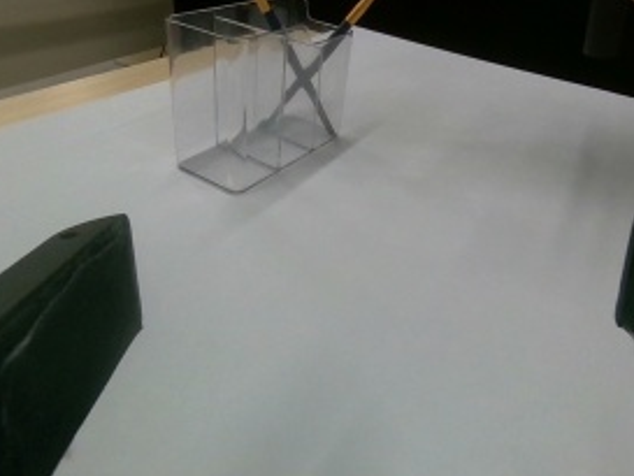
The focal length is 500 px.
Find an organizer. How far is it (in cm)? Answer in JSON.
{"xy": [256, 77], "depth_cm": 29.1}
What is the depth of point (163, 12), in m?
1.796
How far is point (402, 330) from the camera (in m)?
0.239
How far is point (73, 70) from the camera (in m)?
1.592
